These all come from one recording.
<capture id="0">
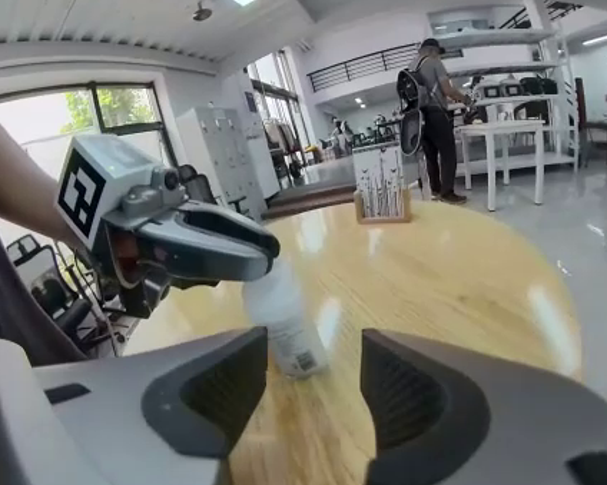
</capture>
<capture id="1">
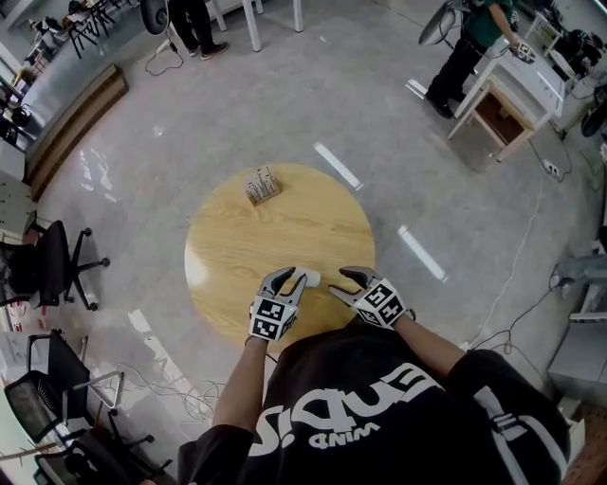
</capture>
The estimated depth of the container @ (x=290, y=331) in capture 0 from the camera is 158 millimetres.
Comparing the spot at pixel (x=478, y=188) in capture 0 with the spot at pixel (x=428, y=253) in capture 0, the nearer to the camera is the spot at pixel (x=428, y=253) in capture 0.
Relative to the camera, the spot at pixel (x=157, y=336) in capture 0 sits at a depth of 267 millimetres.
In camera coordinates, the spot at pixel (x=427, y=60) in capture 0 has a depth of 1411 millimetres.
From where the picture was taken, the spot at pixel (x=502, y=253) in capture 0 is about 208 millimetres away.
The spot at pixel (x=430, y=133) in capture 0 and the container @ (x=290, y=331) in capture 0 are 2212 millimetres apart.
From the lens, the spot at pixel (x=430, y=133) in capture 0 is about 1677 millimetres away.
